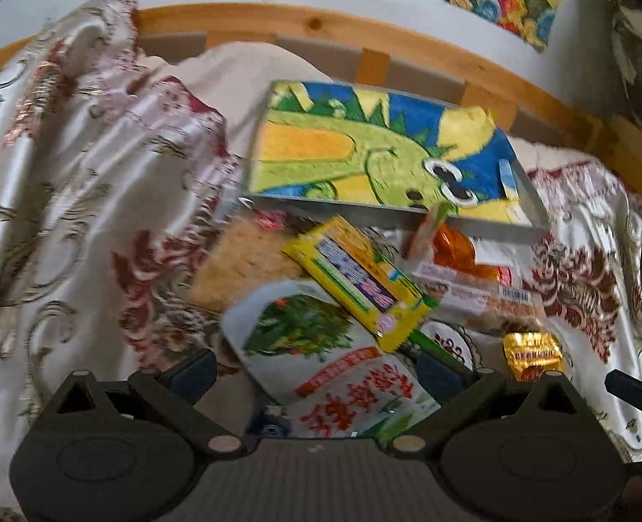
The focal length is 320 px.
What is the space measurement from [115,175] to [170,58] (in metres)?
0.37

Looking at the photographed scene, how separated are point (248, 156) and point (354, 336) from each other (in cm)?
22.1

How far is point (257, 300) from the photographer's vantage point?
0.20 meters

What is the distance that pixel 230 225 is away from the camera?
0.25 metres

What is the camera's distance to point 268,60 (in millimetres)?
398

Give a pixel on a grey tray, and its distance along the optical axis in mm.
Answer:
[400,218], 292 mm

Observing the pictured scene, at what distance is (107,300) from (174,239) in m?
0.09

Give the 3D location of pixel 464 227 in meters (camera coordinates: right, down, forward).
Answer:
(0.147, -0.035, 0.298)

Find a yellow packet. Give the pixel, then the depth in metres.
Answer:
(357, 278), 0.220 metres

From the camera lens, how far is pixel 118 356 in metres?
0.17

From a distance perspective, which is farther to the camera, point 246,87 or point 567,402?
point 246,87

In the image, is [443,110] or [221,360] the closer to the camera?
[221,360]

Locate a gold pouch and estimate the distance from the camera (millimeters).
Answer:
(531, 355), 189 millimeters

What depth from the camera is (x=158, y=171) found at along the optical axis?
0.25 m

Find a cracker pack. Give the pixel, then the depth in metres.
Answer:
(247, 261), 0.231 metres

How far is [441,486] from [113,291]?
222mm

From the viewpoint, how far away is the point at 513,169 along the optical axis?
37.5 cm

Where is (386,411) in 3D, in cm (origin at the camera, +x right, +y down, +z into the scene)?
(3.5, 7.8, 14.9)

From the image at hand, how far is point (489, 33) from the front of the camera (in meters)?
0.42

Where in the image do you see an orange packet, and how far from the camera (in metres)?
[455,248], 0.268 metres

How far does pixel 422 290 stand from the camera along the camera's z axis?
0.23 metres
